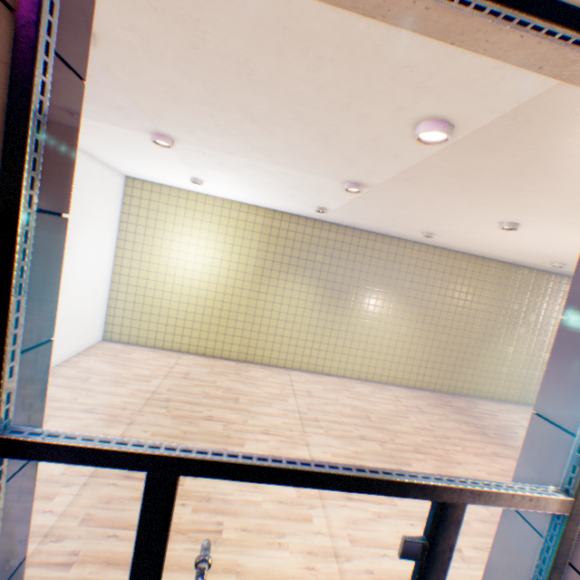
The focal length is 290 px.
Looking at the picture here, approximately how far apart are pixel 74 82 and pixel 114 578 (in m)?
3.82

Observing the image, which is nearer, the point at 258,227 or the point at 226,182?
the point at 226,182

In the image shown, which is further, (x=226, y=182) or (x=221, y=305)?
(x=221, y=305)

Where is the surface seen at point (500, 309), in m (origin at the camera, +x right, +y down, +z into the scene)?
(6.64, 0.61, 9.14)

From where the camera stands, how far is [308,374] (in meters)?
8.41

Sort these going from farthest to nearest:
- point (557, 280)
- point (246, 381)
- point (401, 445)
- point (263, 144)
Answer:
1. point (557, 280)
2. point (246, 381)
3. point (401, 445)
4. point (263, 144)

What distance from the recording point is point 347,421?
6.22m

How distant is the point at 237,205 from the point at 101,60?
5.55 m

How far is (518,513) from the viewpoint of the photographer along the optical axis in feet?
5.42

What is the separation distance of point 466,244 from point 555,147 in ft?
18.2

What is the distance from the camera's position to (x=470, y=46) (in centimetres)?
133

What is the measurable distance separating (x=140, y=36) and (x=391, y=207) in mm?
4293

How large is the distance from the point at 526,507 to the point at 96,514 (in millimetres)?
3974

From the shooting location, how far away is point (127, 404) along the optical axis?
5.24 m

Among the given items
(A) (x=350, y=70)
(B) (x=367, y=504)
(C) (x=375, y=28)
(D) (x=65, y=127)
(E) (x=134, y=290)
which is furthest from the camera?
(E) (x=134, y=290)

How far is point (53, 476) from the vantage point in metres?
3.52

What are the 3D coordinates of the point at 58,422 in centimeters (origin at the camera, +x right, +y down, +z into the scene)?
(-354, 203, 444)

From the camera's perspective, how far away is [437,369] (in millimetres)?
9156

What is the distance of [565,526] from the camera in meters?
1.36

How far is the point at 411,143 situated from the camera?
2672mm

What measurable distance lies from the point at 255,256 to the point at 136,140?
4212 mm

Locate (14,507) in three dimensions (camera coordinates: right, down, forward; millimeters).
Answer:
(-1224, 963, 1286)
